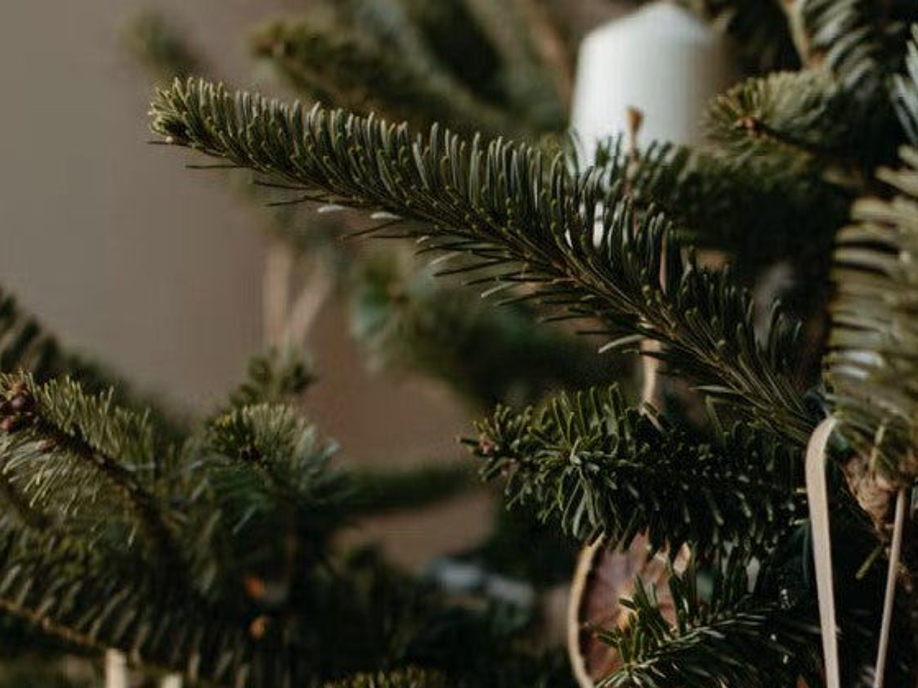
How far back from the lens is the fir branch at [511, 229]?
About 56.9 cm.
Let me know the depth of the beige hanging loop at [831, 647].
About 55.7 cm.
